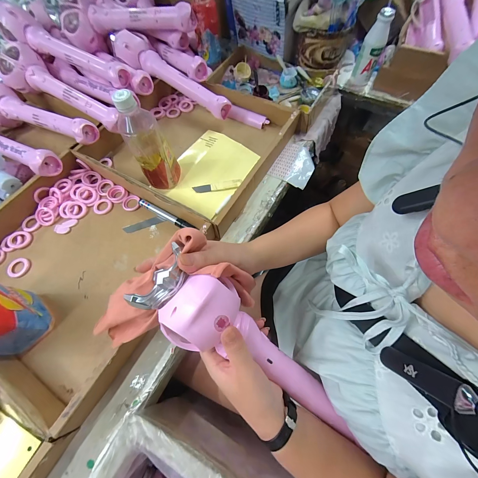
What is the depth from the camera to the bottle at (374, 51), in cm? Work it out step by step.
Edges: (391, 7), (353, 86)
Physical size across the line of sight ≈ 21.8 cm
Apparent size = √((391 - 353)² + (86 - 7)²) = 88 px
Focal length ≈ 220 px
Distance = focal length × physical size / apparent size = 220 × 21.8 / 88 = 54.5 cm
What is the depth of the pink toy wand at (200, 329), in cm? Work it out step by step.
Edges: (160, 269), (353, 442)
Physical size across the line of sight ≈ 30.4 cm
Apparent size = √((353 - 160)² + (442 - 269)²) = 259 px
Distance = focal length × physical size / apparent size = 220 × 30.4 / 259 = 25.8 cm
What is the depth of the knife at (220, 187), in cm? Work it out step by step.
Edges: (192, 189), (242, 180)
Physical size across the line of sight ≈ 10.9 cm
Apparent size = √((242 - 192)² + (189 - 180)²) = 51 px
Distance = focal length × physical size / apparent size = 220 × 10.9 / 51 = 47.0 cm
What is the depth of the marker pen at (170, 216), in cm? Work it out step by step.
Edges: (139, 199), (196, 228)
Physical size across the line of sight ≈ 12.8 cm
Apparent size = √((196 - 139)² + (228 - 199)²) = 64 px
Distance = focal length × physical size / apparent size = 220 × 12.8 / 64 = 44.0 cm
